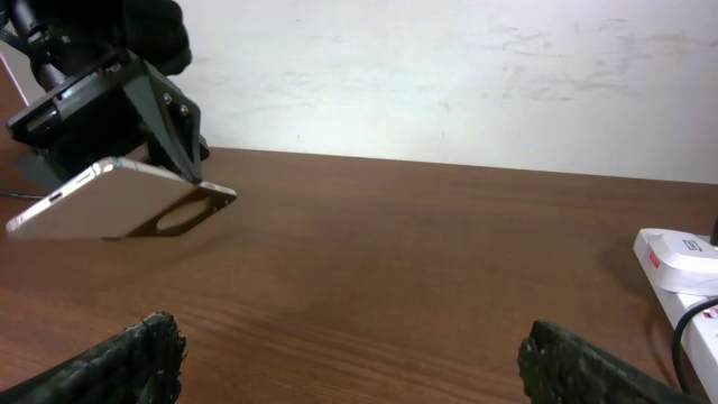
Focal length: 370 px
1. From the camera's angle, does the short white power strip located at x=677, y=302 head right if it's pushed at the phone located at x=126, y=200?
no
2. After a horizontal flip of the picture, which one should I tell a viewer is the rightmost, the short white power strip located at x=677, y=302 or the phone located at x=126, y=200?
the phone
